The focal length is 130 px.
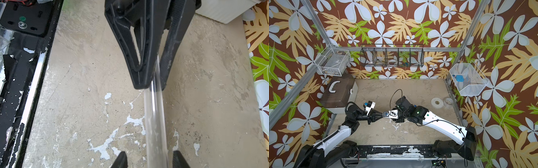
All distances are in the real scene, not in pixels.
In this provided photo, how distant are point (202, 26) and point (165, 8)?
0.47 meters

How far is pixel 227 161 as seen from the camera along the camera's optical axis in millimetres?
361

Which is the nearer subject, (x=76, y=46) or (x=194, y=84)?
(x=76, y=46)

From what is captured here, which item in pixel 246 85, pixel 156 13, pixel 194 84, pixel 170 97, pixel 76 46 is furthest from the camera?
pixel 246 85

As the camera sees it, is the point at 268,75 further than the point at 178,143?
Yes

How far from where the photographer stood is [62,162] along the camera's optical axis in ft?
0.86

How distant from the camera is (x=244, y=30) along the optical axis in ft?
1.80

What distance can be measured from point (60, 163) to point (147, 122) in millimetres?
248

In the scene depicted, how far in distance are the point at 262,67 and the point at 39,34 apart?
0.77 m

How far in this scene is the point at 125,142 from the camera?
0.30 meters

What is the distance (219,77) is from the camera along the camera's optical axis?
0.43 m

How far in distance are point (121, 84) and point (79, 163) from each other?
0.17m

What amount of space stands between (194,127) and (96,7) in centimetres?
40.7

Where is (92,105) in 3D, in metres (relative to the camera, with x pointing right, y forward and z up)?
(-0.090, 0.298, -0.043)

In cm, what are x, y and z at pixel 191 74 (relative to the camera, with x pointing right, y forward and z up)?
(18.1, 39.8, 2.9)

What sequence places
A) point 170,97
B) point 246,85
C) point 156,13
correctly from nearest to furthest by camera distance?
1. point 156,13
2. point 170,97
3. point 246,85

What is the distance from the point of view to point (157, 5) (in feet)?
0.29

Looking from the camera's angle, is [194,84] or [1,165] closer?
[1,165]

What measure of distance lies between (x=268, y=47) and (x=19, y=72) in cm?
81.6

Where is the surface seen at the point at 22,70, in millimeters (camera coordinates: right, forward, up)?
(-213, 279, 25)

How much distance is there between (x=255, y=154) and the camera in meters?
0.40

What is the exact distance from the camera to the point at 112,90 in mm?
317

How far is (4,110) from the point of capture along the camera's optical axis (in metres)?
0.26
